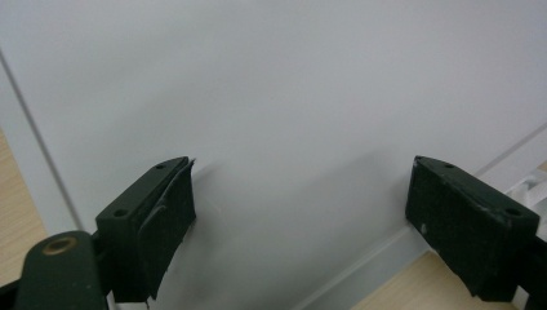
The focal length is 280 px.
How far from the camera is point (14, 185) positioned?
26.0 centimetres

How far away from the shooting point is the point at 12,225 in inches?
9.93

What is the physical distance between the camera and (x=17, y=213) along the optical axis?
25.5 centimetres

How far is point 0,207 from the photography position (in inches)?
10.04

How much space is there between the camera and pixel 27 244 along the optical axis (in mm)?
248

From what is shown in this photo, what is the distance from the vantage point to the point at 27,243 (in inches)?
9.78
